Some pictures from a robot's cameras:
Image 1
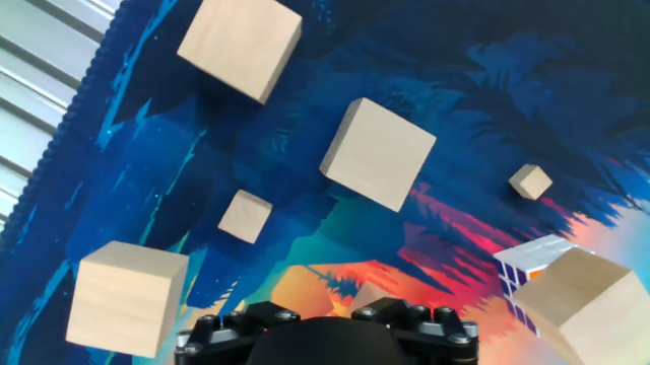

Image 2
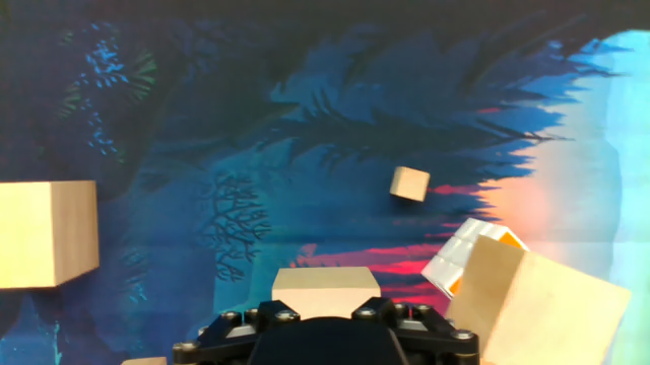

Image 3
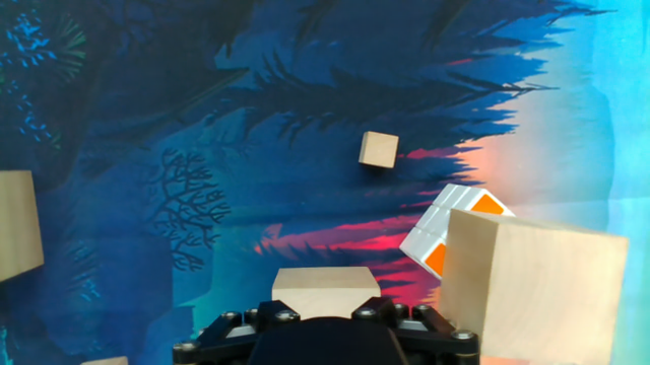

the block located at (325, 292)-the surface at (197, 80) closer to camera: the block located at (325, 292)
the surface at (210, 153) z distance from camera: 298 millimetres
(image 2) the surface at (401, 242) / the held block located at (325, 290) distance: 109 millimetres
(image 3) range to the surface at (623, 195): 321 millimetres
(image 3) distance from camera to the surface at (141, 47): 291 millimetres
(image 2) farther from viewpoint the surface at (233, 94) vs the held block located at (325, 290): the surface at (233, 94)
